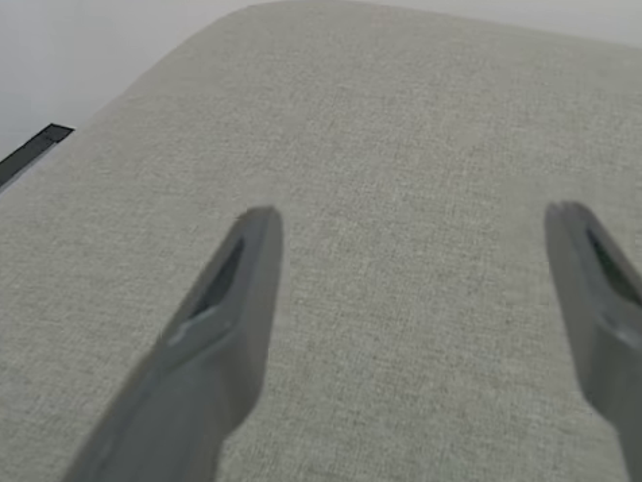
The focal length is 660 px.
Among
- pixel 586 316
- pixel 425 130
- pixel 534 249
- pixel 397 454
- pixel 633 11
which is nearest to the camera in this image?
pixel 586 316

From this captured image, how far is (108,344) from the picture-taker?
0.818 ft

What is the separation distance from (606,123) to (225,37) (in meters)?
0.249

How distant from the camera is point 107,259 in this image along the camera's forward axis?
0.916 feet

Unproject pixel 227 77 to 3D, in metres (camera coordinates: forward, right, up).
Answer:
(0.389, -0.055, 0.095)

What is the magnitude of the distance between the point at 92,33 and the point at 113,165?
544 mm

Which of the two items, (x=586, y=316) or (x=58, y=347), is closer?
(x=586, y=316)

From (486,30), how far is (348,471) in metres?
0.318

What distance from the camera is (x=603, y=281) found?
0.081 m

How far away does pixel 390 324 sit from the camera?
24.5 centimetres

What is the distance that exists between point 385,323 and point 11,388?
0.409ft

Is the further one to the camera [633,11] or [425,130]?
[633,11]

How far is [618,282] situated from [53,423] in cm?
19.8

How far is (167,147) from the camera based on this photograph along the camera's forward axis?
336 mm

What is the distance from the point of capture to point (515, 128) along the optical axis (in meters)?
0.328

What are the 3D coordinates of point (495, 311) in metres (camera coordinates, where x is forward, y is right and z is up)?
(0.244, 0.064, -0.026)

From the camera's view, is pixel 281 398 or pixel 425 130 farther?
pixel 425 130

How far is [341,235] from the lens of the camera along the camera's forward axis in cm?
27.8

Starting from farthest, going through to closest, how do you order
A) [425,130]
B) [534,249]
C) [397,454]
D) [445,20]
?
[445,20], [425,130], [534,249], [397,454]

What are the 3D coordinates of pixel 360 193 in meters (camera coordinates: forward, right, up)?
(0.297, 0.018, 0.021)

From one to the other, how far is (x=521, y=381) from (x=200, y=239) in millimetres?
138

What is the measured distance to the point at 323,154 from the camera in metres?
0.321

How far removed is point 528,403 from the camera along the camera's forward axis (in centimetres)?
22.0
